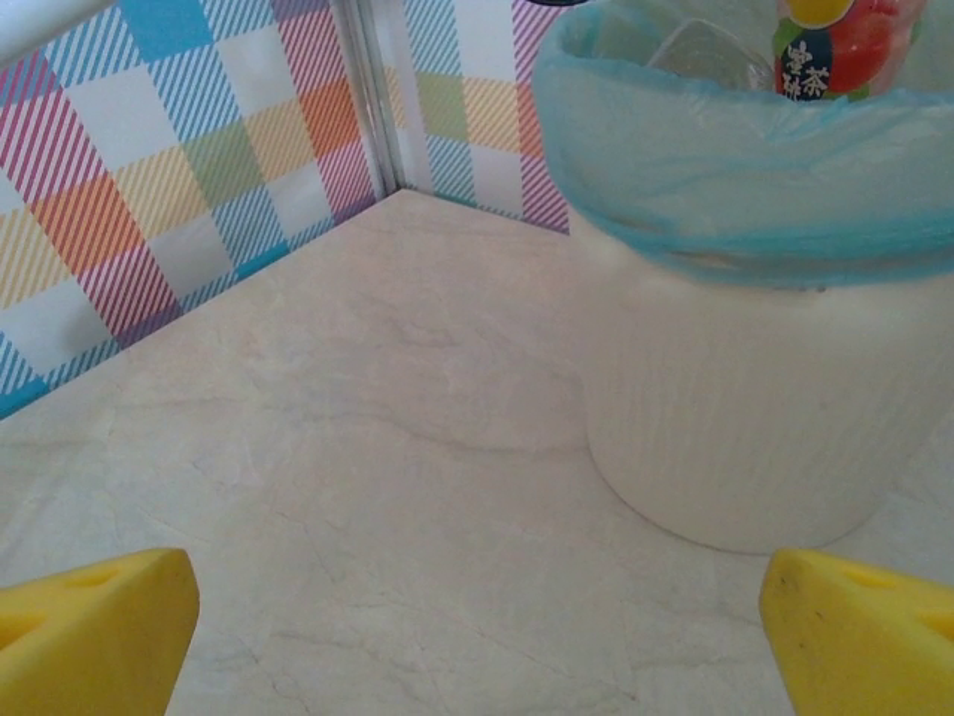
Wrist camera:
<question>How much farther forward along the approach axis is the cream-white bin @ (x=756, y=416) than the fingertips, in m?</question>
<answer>0.187</answer>
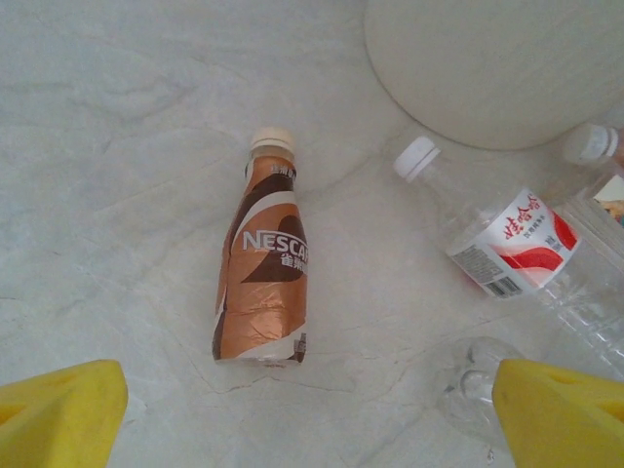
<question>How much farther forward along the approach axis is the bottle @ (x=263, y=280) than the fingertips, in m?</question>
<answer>0.117</answer>
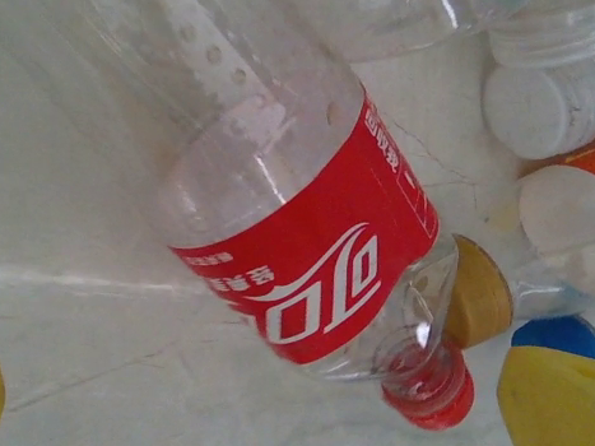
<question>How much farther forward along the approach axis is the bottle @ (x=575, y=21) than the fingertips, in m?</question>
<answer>0.091</answer>
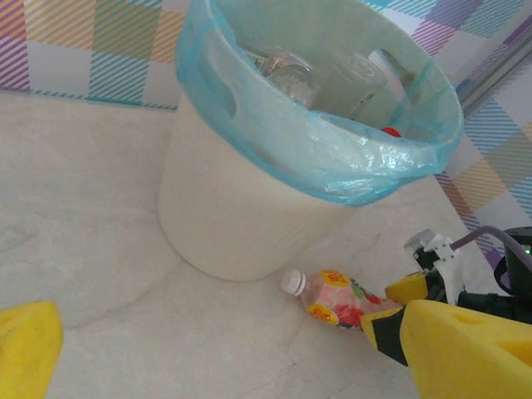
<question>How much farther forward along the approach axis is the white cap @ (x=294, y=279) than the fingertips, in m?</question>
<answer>0.293</answer>
